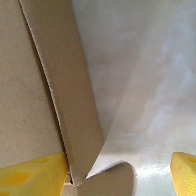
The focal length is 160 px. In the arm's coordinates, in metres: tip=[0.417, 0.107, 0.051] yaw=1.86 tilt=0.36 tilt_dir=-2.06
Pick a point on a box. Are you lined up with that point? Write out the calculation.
Box: pixel (12, 81)
Where the gripper would land: (131, 133)
Error right in the picture ≈ -0.058 m
Error up in the picture ≈ 0.046 m
Picture right, in the arm's axes = (cos(yaw), sin(yaw)) = (cos(1.86), sin(1.86)) = (-0.285, 0.958)
Picture up, in the arm's axes = (-sin(yaw), cos(yaw)) = (-0.958, -0.285)
Move = error right × picture right + error up × picture up = -0.058 × (-0.285, 0.958) + 0.046 × (-0.958, -0.285) = (-0.028, -0.069) m
Goal = tip + move = (0.417, 0.107) + (-0.028, -0.069) = (0.389, 0.038) m
Distance to move = √((-0.028)² + (-0.069)²) = 0.074 m
Lined up (within 0.02 m)? 0.074 ≥ 0.02, so no
